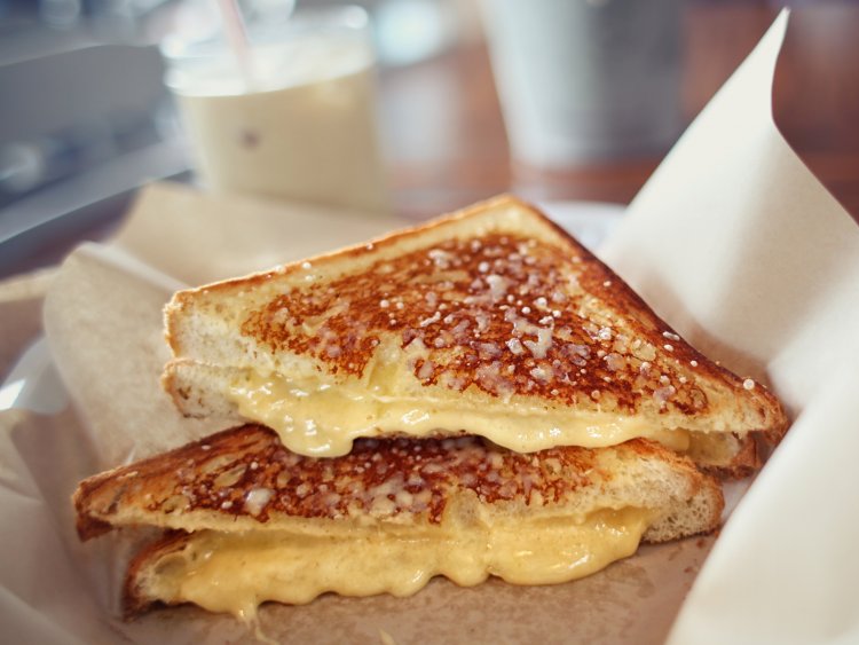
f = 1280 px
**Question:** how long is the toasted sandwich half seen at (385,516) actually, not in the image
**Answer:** The true length of the toasted sandwich half seen at (385,516), not its pixel size, is 14.5 cm.

